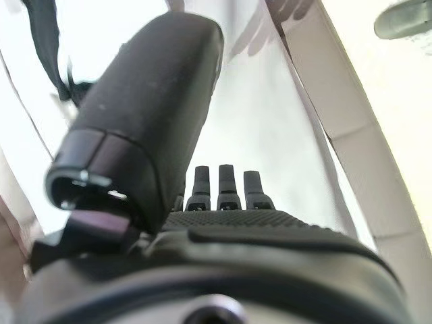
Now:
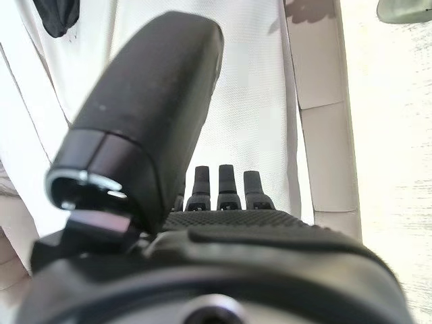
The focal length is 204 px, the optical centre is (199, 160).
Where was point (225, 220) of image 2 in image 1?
on the gripper
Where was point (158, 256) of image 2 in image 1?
on the gripper
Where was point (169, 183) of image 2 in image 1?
on the gripper
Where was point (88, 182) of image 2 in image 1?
on the gripper
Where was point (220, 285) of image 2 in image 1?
on the gripper
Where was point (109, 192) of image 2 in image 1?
on the gripper
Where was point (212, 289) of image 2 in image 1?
on the gripper
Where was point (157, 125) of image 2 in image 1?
on the gripper
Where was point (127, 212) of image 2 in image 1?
on the gripper
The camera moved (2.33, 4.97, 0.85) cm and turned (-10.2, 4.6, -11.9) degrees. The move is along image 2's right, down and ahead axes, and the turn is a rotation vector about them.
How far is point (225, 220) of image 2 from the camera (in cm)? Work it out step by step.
Match in image 1: it moves with the camera, so can't triangulate
Estimated depth: about 7.8 cm
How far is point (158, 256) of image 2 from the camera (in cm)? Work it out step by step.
Match in image 1: it moves with the camera, so can't triangulate
Estimated depth: about 5.5 cm
